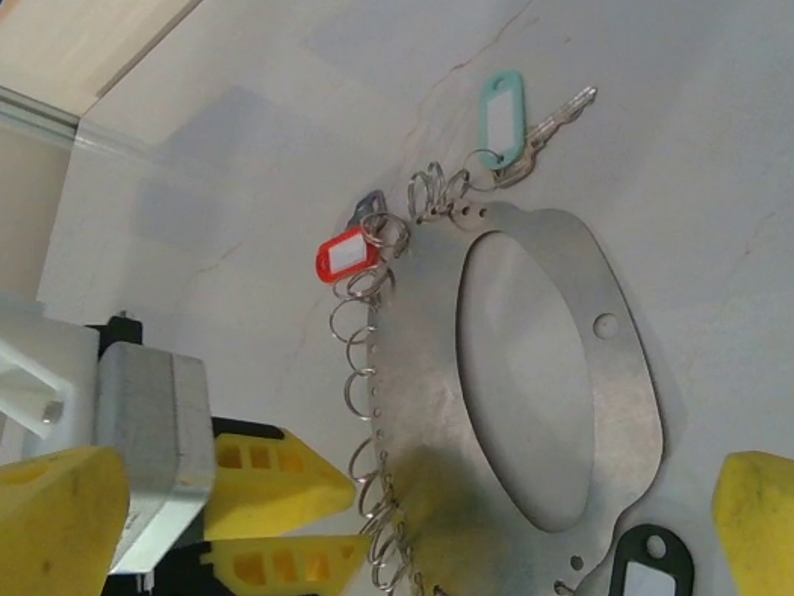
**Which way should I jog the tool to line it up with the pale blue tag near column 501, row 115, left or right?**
right

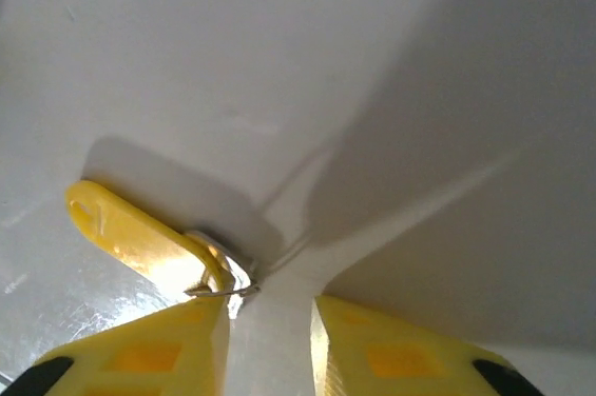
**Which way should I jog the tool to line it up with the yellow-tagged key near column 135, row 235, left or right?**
left

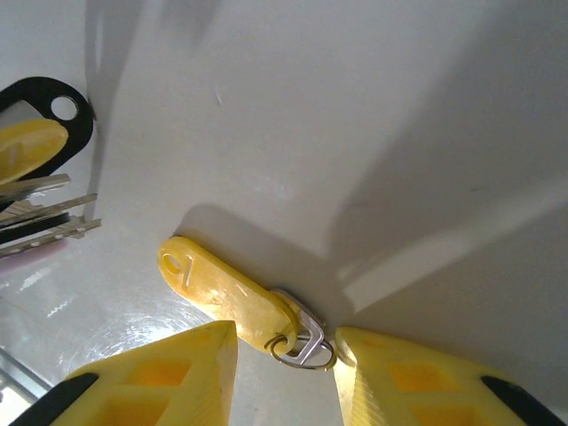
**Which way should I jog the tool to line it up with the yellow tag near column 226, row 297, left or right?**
left

